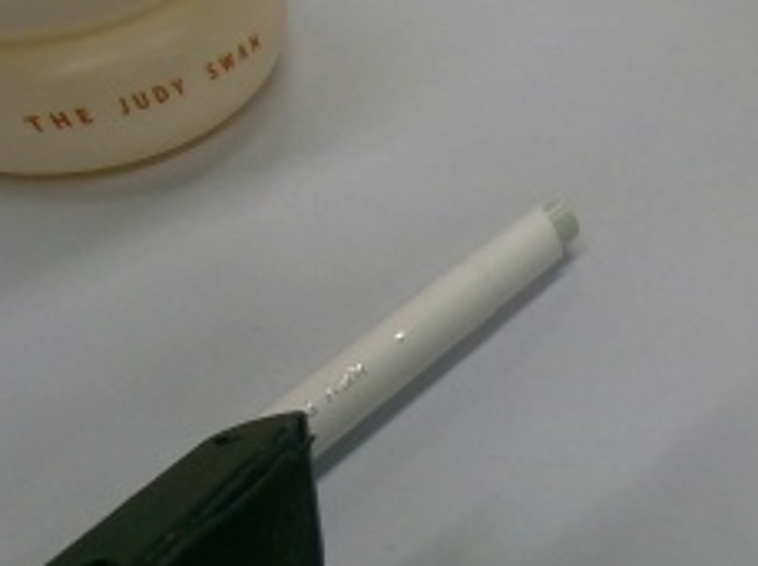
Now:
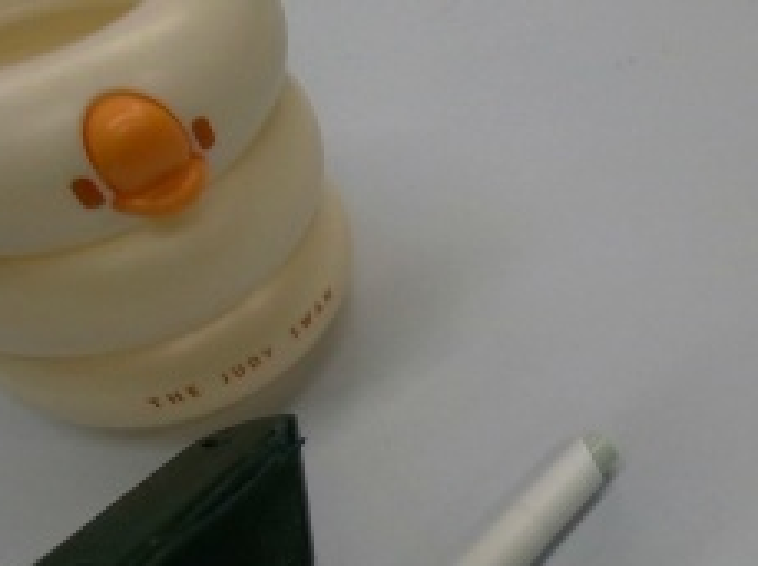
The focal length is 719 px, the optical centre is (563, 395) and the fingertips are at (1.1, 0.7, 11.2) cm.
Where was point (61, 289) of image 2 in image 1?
out of view
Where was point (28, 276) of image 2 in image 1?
out of view
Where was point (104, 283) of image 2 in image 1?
out of view
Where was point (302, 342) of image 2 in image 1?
[223, 93]
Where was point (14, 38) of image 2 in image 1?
out of view
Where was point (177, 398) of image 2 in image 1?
[63, 123]
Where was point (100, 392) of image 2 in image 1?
out of view
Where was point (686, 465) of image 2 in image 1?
[656, 250]
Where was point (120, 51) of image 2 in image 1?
out of view
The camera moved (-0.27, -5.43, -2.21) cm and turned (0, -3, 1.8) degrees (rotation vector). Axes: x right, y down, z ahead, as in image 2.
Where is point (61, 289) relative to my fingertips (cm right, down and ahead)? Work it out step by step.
In image 1: out of view, so can't triangulate
Depth by eye: about 14.2 cm
Right of the camera = (x - centre x) * depth / focal length = (61 - 563) * 14.2 / 719 = -9.9 cm
Down from the camera = (y - centre y) * depth / focal length = (289 - 395) * 14.2 / 719 = -2.1 cm
From the fingertips = (right, down, depth) - fingertips = (-9.9, -2.1, 14.2) - (1.1, 0.7, 11.2) = (-11.0, -2.8, 3.0) cm
Between the fingers? no
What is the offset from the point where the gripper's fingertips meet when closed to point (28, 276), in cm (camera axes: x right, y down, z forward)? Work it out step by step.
In image 1: out of view, so can't triangulate
Depth by eye: about 13.8 cm
Right of the camera = (x - centre x) * depth / focal length = (28 - 563) * 13.8 / 719 = -10.3 cm
Down from the camera = (y - centre y) * depth / focal length = (276 - 395) * 13.8 / 719 = -2.3 cm
From the fingertips = (right, down, depth) - fingertips = (-10.3, -2.3, 13.8) - (1.1, 0.7, 11.2) = (-11.4, -3.0, 2.6) cm
Between the fingers? no
